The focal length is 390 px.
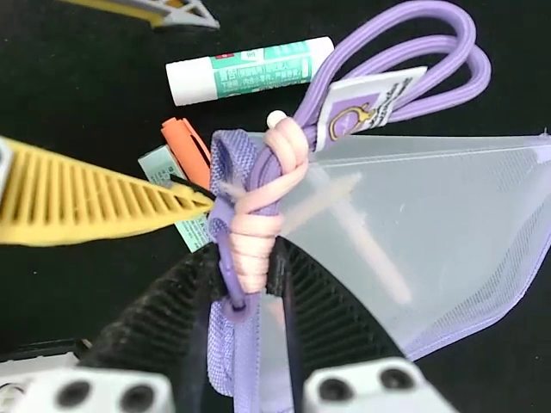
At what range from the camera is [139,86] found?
0.200 meters

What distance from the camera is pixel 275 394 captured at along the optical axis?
0.824 ft

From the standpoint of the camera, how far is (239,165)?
12.5cm

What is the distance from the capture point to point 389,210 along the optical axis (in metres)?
0.238

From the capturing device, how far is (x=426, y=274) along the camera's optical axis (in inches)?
9.98

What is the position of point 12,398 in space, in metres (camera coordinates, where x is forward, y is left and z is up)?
(0.205, 0.136, -0.105)

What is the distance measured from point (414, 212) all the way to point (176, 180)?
0.144 m

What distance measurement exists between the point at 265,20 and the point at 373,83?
112 mm

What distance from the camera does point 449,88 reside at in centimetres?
22.8

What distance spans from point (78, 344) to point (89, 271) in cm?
4.4

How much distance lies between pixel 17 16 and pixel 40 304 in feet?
0.483

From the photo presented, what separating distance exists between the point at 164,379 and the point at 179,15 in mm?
96

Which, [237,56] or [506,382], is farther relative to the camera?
[506,382]

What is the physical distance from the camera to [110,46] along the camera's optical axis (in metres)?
0.194

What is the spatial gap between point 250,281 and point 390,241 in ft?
0.502

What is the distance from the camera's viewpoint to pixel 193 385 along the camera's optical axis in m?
0.086

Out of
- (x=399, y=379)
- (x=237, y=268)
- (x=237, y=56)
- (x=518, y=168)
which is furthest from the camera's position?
(x=518, y=168)

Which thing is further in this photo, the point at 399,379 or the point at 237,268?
the point at 237,268

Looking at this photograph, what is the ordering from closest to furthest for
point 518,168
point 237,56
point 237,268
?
point 237,268
point 237,56
point 518,168

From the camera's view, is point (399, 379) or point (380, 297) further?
point (380, 297)

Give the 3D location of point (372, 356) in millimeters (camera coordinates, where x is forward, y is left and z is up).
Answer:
(83, -21, -33)

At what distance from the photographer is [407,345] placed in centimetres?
26.2

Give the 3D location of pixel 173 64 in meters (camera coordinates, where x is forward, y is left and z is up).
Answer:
(0.187, 0.046, 0.065)
